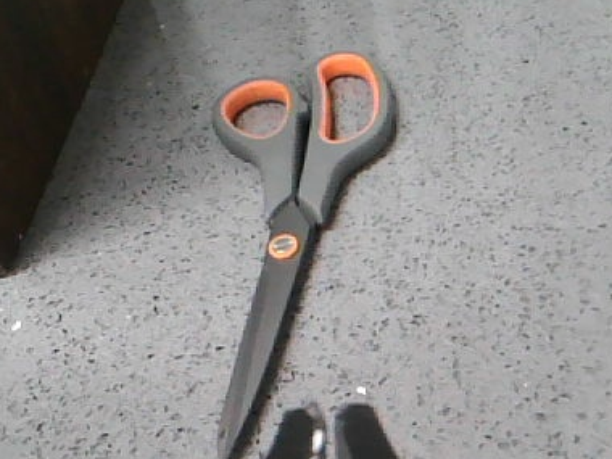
Camera-to-point at [345, 438] range?
[a] 0.047 meters
[b] 0.100 meters
[c] 0.068 meters
Answer: b
Determine whether the point at [168, 379] or the point at [94, 29] is closer to the camera.
[a] the point at [94, 29]
[b] the point at [168, 379]
Answer: b
Is it the point at [572, 229] or the point at [369, 169] that's farther from the camera?
[a] the point at [369, 169]
[b] the point at [572, 229]
Answer: a
Checking: how far is the scissors at [290, 202] from my camera right now?
[a] 0.296 meters
[b] 0.605 meters
Answer: a
What's the distance from my viewpoint to the point at [148, 268]?
[a] 0.298 meters
[b] 0.485 meters
Answer: a
